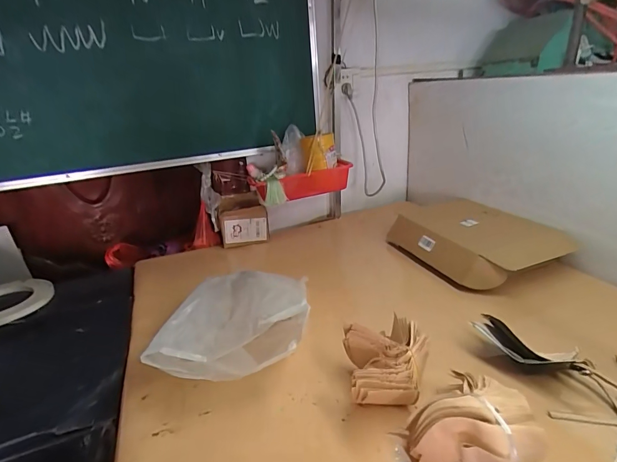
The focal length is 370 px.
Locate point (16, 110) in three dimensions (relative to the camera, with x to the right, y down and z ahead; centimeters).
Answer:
(-72.9, -30.1, 91.9)

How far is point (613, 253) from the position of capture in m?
0.83

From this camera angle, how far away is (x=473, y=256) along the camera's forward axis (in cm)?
87.1

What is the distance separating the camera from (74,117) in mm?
975

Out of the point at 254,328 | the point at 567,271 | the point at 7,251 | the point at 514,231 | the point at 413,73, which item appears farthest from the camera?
the point at 413,73

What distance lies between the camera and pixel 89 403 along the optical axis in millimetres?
630

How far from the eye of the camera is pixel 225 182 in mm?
1221

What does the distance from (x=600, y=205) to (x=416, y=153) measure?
24.27 inches

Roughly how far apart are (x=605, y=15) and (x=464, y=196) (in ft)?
2.37

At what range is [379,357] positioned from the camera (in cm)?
58.2

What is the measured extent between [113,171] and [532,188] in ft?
3.92

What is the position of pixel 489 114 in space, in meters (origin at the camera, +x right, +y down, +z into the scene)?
(0.537, -0.344, 1.092)

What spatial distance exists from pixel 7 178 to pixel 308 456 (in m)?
0.99

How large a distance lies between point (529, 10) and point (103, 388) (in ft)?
5.99

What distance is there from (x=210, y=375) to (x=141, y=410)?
0.15 metres

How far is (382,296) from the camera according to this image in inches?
43.62

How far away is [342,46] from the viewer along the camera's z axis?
1112mm

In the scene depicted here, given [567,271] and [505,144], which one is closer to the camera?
[567,271]

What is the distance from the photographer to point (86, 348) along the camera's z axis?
76.8cm

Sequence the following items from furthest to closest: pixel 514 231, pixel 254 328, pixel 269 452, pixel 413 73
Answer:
pixel 413 73, pixel 514 231, pixel 254 328, pixel 269 452

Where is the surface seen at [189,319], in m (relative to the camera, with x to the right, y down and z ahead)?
(-0.212, 0.159, 0.657)

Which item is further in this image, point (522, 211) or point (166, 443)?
point (522, 211)

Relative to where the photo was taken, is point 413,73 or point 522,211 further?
point 413,73
